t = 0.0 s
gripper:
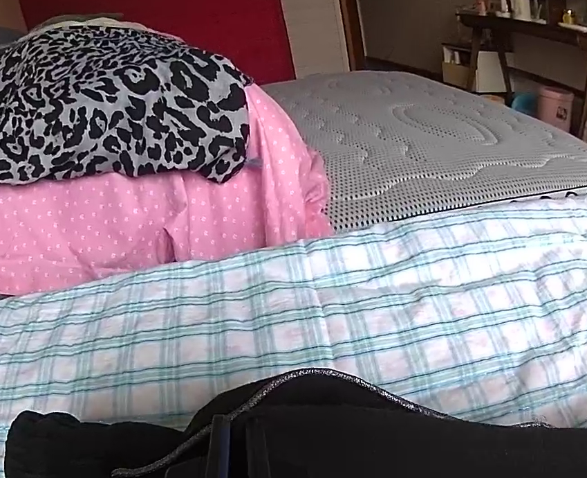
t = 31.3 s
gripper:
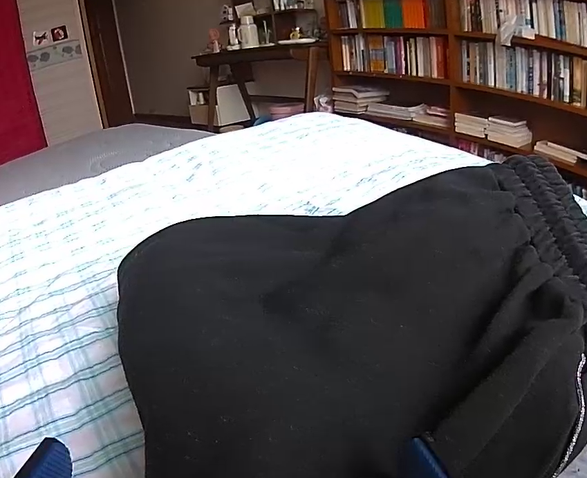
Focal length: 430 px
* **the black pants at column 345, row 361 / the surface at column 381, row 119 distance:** 233.2 centimetres
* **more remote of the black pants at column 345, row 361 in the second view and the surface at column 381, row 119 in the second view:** The surface at column 381, row 119 in the second view
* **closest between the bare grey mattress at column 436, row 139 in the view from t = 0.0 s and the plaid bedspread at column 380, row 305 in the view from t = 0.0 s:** The plaid bedspread
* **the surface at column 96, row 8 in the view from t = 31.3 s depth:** 455.4 centimetres
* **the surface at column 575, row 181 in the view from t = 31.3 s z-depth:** 161.9 centimetres
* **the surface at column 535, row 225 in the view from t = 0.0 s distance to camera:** 36.1 centimetres
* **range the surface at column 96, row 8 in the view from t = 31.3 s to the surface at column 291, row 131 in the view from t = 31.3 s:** 545.0 centimetres
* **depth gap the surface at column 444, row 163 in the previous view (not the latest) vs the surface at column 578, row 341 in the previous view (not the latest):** 79.3 centimetres
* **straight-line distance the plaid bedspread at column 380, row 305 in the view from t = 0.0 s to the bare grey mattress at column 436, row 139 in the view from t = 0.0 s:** 104.8 centimetres
